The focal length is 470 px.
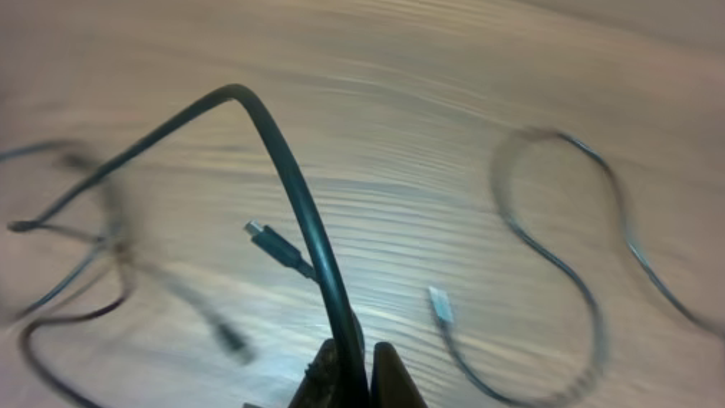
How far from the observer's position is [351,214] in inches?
17.15

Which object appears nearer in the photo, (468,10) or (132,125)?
(132,125)

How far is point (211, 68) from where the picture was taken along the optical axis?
18.74 inches

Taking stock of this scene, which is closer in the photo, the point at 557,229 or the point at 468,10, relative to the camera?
the point at 557,229

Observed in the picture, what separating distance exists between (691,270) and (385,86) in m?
0.344

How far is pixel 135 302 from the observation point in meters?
0.403

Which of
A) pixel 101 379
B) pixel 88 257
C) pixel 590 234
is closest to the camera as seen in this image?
pixel 101 379

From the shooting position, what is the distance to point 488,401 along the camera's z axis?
0.392 metres

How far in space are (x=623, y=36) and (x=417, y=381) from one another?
1.435ft

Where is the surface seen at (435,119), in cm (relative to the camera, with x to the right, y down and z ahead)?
(7.4, -8.5, 47.0)

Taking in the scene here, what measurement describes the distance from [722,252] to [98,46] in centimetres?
65.6

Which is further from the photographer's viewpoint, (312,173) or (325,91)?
(325,91)

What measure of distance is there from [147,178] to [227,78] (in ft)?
0.420

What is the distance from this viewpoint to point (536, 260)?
431 mm

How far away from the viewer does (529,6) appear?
521mm

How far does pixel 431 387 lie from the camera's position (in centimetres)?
39.4

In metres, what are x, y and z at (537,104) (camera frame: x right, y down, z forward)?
(0.183, -0.105, 0.482)

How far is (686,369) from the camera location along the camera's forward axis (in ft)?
1.337

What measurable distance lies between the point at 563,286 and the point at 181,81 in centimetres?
42.1

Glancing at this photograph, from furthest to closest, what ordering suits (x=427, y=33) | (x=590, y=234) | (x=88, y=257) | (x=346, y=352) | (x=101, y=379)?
1. (x=427, y=33)
2. (x=590, y=234)
3. (x=88, y=257)
4. (x=101, y=379)
5. (x=346, y=352)

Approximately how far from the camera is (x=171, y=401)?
15.01 inches

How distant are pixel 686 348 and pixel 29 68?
2.239 feet

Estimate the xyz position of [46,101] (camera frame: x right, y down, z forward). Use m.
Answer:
(-0.310, -0.101, 0.456)
